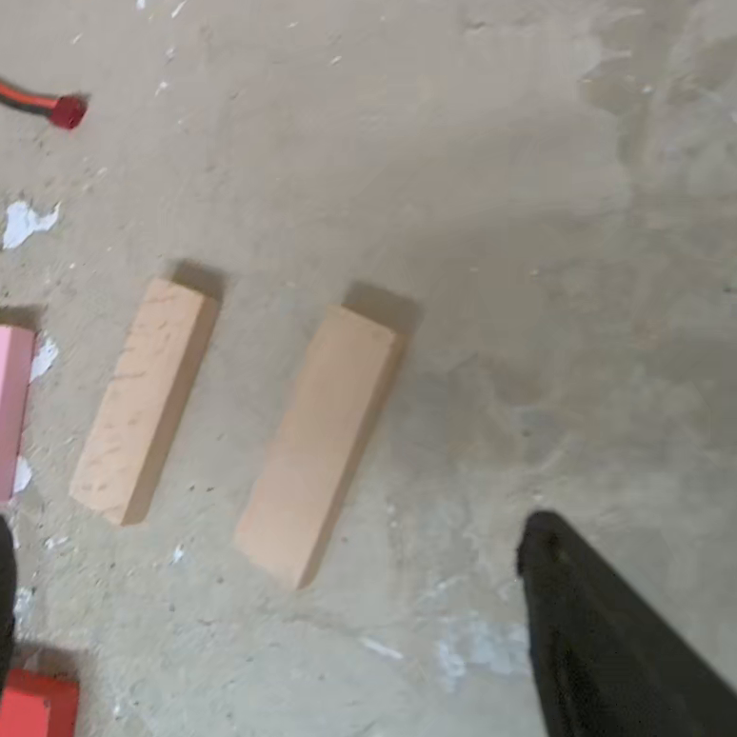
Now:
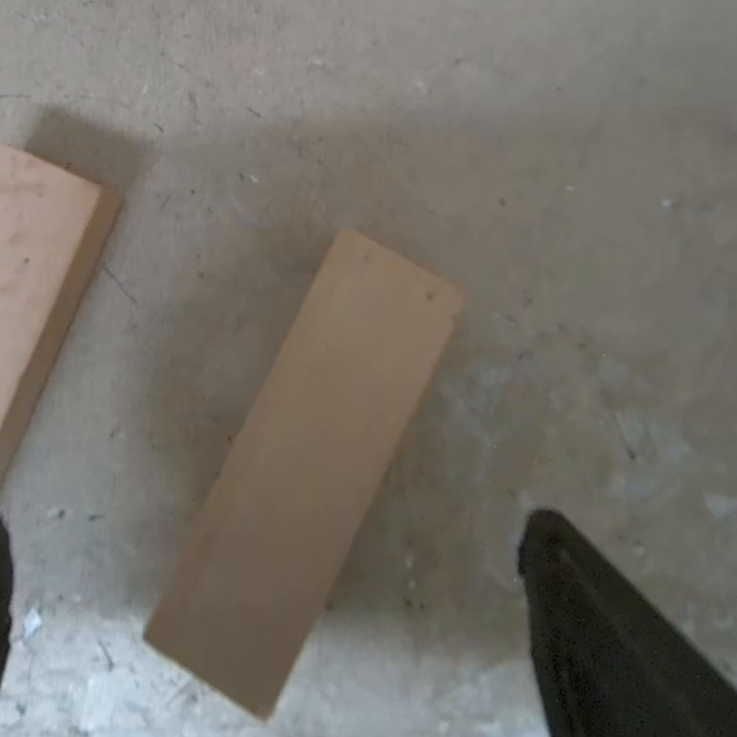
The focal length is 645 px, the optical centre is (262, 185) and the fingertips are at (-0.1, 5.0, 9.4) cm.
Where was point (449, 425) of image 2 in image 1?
[410, 422]
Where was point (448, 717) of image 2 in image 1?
[420, 613]
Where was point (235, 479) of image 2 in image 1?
[275, 452]
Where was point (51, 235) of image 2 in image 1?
[180, 322]
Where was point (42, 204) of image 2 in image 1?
[175, 306]
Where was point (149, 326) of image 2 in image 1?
[237, 375]
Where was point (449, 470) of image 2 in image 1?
[412, 450]
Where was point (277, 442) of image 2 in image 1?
[296, 429]
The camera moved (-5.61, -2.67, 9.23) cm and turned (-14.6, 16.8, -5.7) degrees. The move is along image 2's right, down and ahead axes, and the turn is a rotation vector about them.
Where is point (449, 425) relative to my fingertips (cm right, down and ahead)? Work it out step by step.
In image 1: (410, 422)
Lens distortion: small
Corrected for the turn = (410, 422) rotated by (14.6, -16.8, 5.7) degrees = (200, 248)
Parallax in x = 200 - 449 = -249 px
Pixels from centre = 200 - 262 = -62 px
Depth = (focal length * move right - pixels from centre * move ahead) / parallax = (645 * (-5.61) - (-62) * 9.23) / (-249) = (-3618.45 - (-572.26)) / (-249) = -3046.19 / (-249) = 12.2 cm
Right of the camera ≈ 3.5 cm
Down from the camera ≈ 4.3 cm
From the fingertips = (right, down, depth) - fingertips = (3.5, 4.3, 12.2) - (-0.1, 5.0, 9.4) = (3.6, -0.7, 2.8) cm
Between the fingers? no
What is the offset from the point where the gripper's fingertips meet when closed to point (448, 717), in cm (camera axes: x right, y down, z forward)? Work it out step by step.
In image 1: (420, 613)
Lens distortion: small
Corrected for the turn = (420, 613) rotated by (14.6, -16.8, 5.7) degrees = (190, 404)
Parallax in y = 404 - 717 = -313 px
Pixels from centre = 404 - 185 = 219 px
Depth = (focal length * move down - pixels from centre * move ahead) / parallax = (645 * (-2.67) - 219 * 9.23) / (-313) = (-1722.15 - 2021.37) / (-313) = -3743.52 / (-313) = 12.0 cm
Right of the camera ≈ 3.4 cm
Down from the camera ≈ 9.3 cm
From the fingertips = (right, down, depth) - fingertips = (3.4, 9.3, 12.0) - (-0.1, 5.0, 9.4) = (3.5, 4.3, 2.6) cm
Between the fingers? no
